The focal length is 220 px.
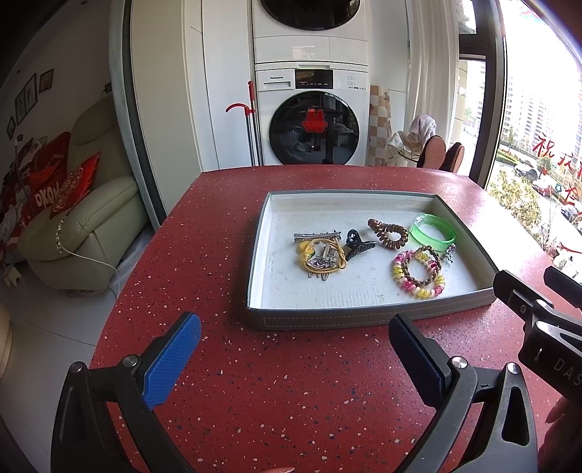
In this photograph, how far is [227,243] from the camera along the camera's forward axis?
303mm

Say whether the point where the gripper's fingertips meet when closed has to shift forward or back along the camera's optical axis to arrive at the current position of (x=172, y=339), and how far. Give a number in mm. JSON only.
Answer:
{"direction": "back", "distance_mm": 51}

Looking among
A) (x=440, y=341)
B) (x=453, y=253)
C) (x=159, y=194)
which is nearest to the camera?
(x=440, y=341)

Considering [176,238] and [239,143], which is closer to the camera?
[176,238]

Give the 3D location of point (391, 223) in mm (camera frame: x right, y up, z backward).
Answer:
(148, 39, -315)

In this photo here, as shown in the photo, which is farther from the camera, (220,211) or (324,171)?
(324,171)

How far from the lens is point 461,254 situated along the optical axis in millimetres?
256

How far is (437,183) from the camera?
0.447 meters

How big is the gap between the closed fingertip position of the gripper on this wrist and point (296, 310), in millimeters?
46

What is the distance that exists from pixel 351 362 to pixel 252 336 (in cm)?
9.3

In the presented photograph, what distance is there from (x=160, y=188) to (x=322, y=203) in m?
0.944

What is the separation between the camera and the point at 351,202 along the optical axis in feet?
1.111

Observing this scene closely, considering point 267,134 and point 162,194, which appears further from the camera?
point 267,134

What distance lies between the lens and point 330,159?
1.200m

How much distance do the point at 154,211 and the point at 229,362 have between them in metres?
1.113

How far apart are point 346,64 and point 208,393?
1.309 metres

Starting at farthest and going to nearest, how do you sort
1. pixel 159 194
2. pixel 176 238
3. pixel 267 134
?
pixel 267 134
pixel 159 194
pixel 176 238

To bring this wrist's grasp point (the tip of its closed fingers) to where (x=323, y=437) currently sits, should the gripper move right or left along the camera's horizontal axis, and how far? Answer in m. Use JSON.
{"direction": "right", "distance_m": 0.023}

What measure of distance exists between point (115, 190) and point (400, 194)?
3.551ft

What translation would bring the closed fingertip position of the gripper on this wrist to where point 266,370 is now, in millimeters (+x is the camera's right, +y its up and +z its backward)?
(-23, -68, -39)

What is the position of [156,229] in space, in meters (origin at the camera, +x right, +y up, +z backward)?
(-0.765, 0.107, -1.086)

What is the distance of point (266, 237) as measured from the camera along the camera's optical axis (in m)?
0.293

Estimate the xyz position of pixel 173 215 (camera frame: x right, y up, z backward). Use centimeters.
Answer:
(-22.4, 6.3, -37.3)

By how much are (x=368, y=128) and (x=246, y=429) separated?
1395 millimetres

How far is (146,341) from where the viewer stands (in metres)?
0.186

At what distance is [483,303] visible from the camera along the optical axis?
0.188 metres

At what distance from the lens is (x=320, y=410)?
141 millimetres
